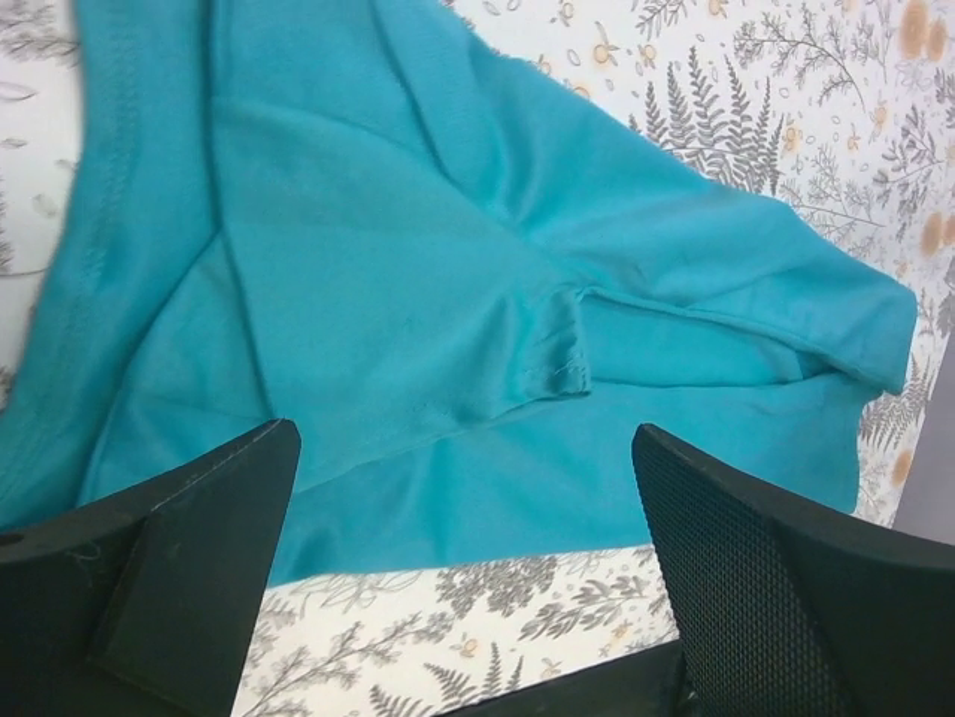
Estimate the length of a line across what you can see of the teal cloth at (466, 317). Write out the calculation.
True span ≈ 22.4 cm
Endpoints: (420, 566), (515, 60)
Span in the image = √((515 - 420)² + (566 - 60)²) = 515 px
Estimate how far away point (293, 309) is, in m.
0.215
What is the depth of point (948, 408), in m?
0.604
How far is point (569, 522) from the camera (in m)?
0.326
